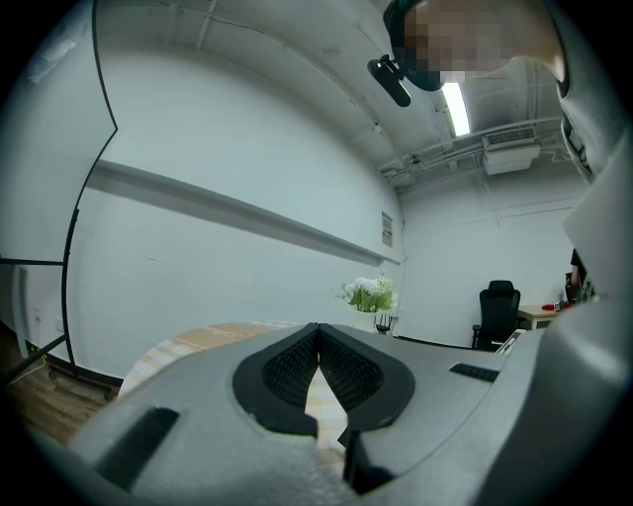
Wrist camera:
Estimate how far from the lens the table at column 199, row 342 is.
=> 0.39 m.
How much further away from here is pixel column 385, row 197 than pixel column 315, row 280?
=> 0.95 m.
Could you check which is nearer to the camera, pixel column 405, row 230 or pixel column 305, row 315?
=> Pixel column 305, row 315.
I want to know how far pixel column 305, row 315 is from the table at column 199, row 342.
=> 1.07 m.
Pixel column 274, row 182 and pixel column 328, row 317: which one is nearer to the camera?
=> Pixel column 274, row 182.
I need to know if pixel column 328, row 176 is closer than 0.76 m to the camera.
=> No.
